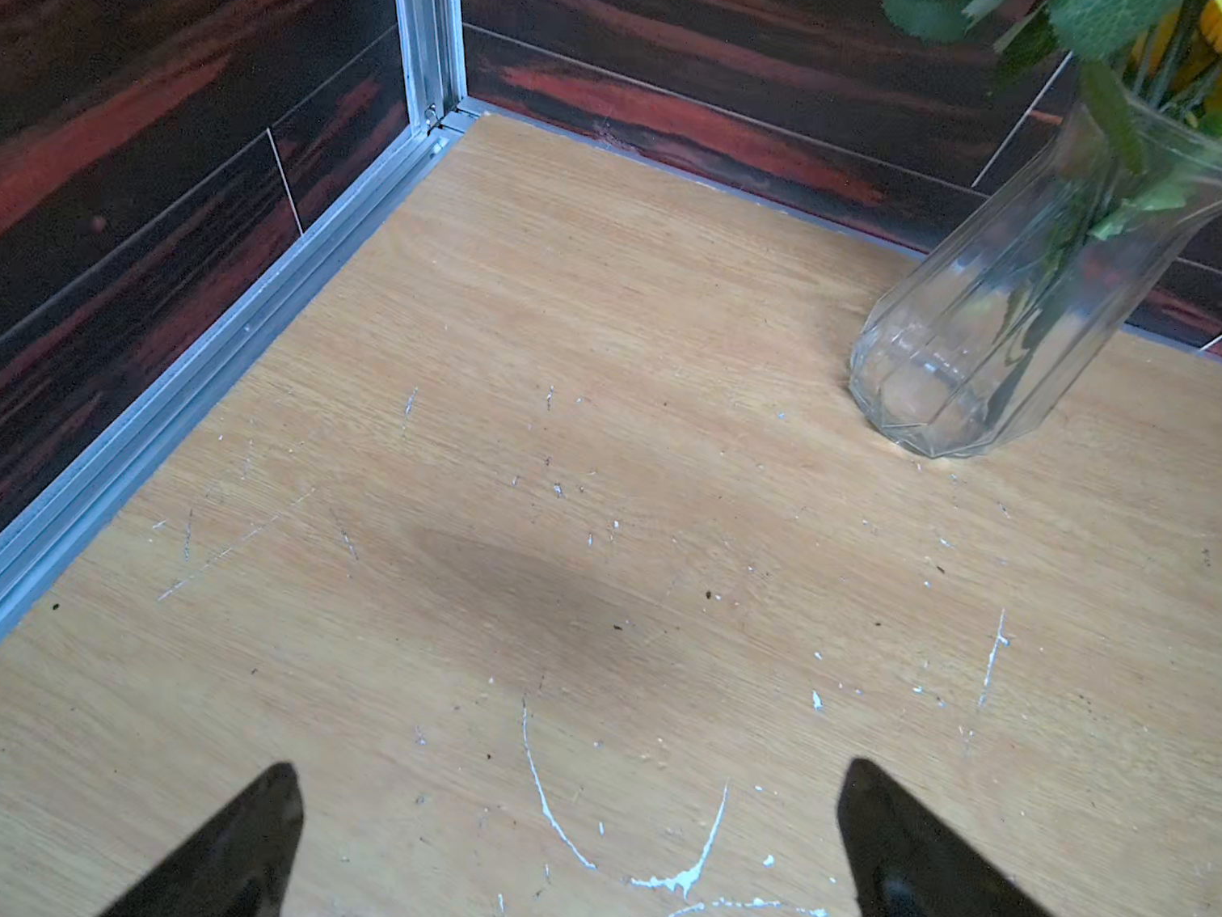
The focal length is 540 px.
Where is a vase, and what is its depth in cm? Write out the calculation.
Position in the image: (1060, 259)
Edges: (995, 195), (1118, 325)
Size in pixels = sqrt((1118 - 995)**2 + (325 - 195)**2) = 179 px
Physical size ~ 8.0 cm
Distance = focal length * physical size / size in pixels = 540 * 8.0 / 179 = 24.1 cm
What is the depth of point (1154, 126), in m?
0.188
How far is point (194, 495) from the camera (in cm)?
28.4
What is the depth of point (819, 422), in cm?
34.6
